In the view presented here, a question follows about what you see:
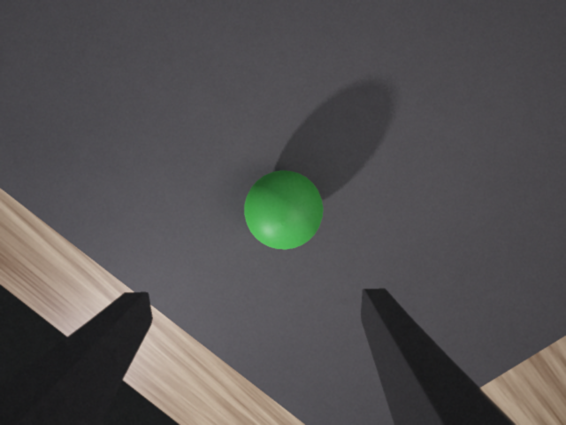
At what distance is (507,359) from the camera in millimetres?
259

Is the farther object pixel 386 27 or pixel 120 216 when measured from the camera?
pixel 120 216

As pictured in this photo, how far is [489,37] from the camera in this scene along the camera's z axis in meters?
0.183

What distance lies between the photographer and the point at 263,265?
233 mm

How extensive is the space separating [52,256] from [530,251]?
1.170 feet

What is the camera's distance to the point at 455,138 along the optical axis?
0.202 meters

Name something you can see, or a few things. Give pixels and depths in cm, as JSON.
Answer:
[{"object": "ball", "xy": [283, 209], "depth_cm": 16.8}]

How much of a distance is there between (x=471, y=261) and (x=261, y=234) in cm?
16.4

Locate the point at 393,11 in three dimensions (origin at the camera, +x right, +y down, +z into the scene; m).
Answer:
(0.065, -0.116, 0.179)

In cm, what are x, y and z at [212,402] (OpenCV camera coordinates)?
(-6.4, 17.2, 27.9)

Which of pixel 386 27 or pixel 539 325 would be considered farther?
pixel 539 325

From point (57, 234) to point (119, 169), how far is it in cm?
7.3

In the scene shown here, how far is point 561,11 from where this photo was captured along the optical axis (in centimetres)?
17.8

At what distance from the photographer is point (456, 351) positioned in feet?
0.843

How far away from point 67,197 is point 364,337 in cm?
24.9

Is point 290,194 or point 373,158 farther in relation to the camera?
point 373,158

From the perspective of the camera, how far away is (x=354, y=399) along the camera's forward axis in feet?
0.903

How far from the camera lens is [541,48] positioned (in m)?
0.185
